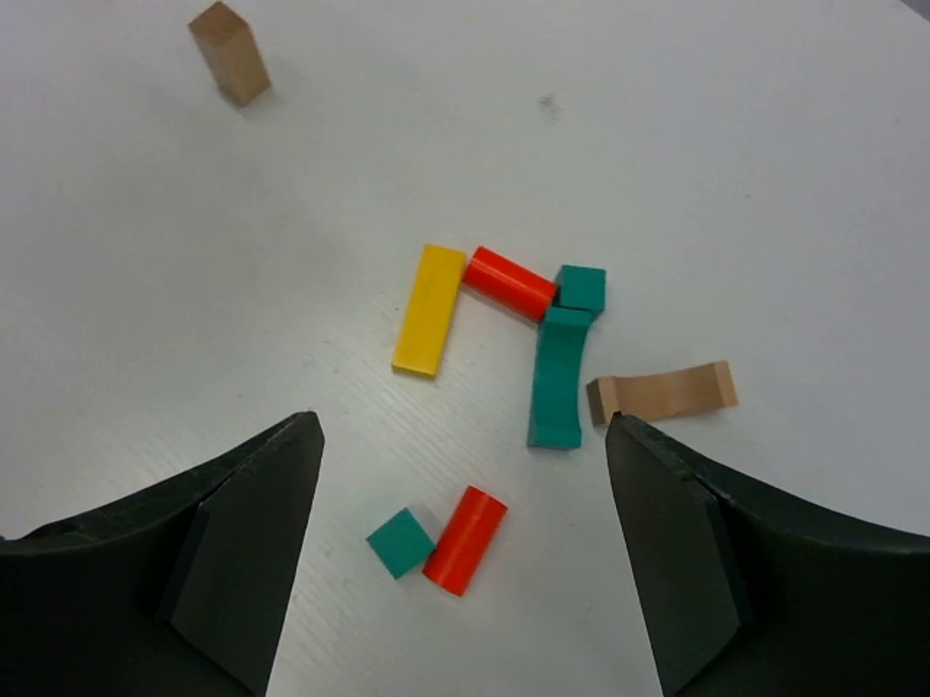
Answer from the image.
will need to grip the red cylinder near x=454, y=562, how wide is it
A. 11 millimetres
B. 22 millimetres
B
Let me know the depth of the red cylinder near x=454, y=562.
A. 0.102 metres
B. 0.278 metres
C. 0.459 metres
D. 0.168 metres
B
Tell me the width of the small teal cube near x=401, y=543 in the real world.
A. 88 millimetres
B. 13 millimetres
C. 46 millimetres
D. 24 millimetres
D
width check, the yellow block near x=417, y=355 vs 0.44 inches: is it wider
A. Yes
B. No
A
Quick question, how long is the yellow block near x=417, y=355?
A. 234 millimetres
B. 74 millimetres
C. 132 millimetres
B
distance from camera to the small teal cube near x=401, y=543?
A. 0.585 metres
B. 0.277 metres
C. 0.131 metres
B
